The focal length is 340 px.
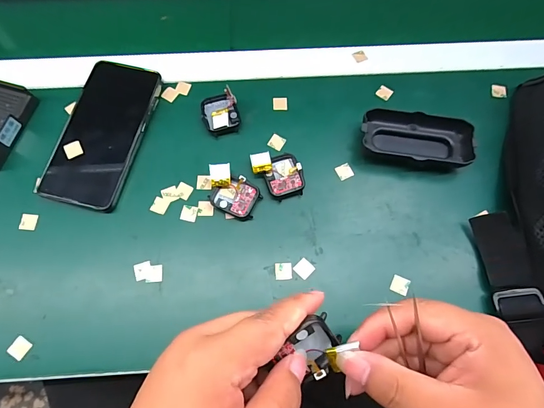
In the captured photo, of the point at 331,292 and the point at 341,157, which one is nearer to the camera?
the point at 331,292

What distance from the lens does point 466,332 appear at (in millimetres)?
184

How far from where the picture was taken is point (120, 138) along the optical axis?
357 mm

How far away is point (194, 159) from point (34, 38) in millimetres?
798

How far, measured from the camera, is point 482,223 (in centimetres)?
32.4

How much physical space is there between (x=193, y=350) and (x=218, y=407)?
1.11 inches

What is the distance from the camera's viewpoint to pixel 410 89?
397 mm

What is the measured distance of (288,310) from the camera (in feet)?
0.636

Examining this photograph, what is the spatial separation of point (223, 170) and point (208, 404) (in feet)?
0.732

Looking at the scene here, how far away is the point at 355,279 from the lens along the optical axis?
0.327 metres

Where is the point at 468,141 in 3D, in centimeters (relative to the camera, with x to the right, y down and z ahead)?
(19.9, -6.3, 34.8)

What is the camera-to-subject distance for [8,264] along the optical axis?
0.327 meters

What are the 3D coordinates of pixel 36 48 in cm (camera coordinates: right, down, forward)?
(-59.7, -39.6, 87.3)

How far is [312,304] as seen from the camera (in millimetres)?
207

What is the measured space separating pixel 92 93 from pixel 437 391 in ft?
1.313

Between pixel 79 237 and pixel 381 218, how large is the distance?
0.979ft

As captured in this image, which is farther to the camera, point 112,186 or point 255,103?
point 255,103

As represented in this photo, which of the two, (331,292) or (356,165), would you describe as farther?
(356,165)

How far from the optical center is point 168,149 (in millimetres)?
364

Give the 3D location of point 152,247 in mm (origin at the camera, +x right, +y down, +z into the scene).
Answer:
(-116, 42, 333)

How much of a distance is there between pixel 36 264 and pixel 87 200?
76mm
